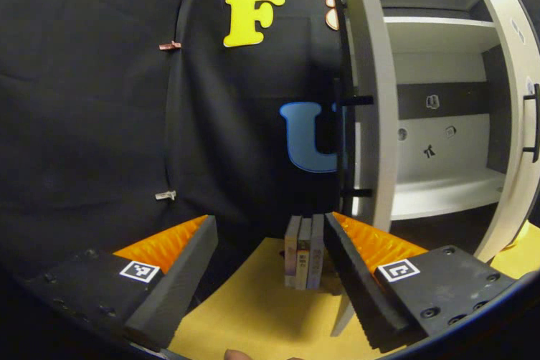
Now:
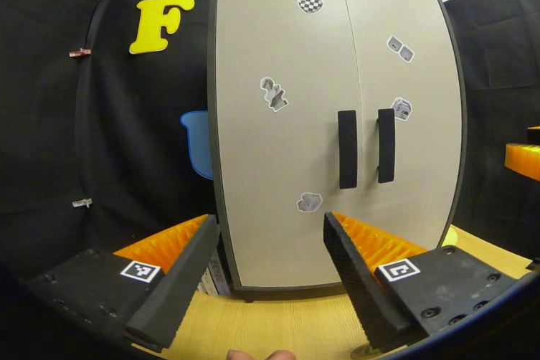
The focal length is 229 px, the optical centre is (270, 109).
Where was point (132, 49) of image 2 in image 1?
[226, 42]
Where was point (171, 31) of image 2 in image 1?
[265, 25]
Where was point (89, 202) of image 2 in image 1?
[173, 195]
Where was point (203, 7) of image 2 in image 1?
[294, 2]
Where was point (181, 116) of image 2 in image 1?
[280, 107]
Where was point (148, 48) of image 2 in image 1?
[244, 41]
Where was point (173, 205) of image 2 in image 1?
[263, 199]
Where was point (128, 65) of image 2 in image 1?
[222, 58]
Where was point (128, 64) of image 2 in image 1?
[221, 57]
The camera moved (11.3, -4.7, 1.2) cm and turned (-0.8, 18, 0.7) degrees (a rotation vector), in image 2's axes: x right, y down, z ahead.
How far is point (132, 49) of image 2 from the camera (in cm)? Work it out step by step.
Same point in image 1: (226, 42)
Lens distortion: too large to triangulate
Depth ≈ 83.1 cm
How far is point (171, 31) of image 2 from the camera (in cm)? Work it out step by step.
Same point in image 1: (265, 25)
Lens distortion: too large to triangulate
Depth ≈ 87.8 cm
